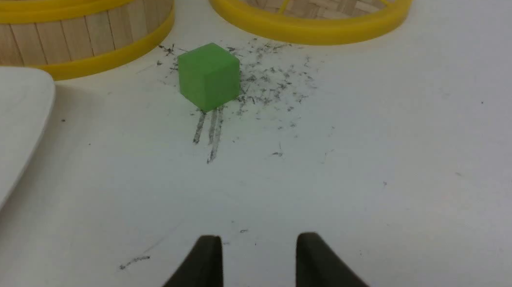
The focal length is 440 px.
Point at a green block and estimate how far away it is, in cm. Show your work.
Position in the image: (208, 75)
Endpoints: (206, 44), (212, 110)
Apparent size = √((212 - 206)² + (110 - 44)²) = 66 px
Actual size ≈ 5.1 cm
Depth = focal length × actual size / apparent size = 440 × 5.1 / 66 = 34.0 cm
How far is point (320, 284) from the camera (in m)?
0.088
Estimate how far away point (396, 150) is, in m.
0.313
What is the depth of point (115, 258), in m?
0.243
